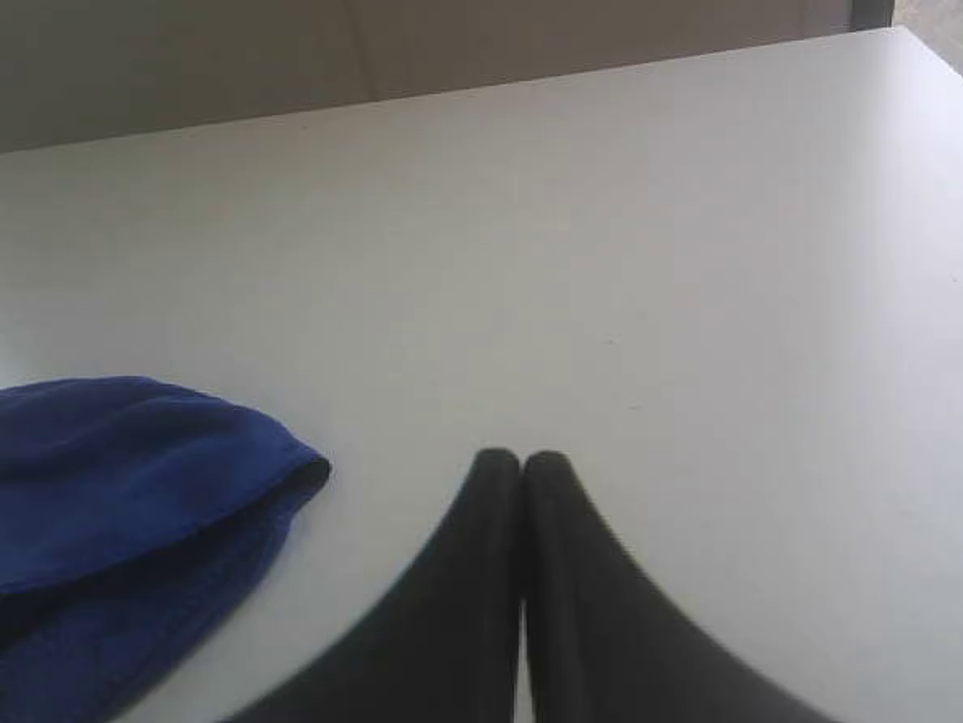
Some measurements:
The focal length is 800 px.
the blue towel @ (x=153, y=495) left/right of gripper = Left.
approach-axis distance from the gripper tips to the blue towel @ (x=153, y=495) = 18.4 cm.
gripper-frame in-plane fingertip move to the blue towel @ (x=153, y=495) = 14.9 cm left and 11.7 cm down.
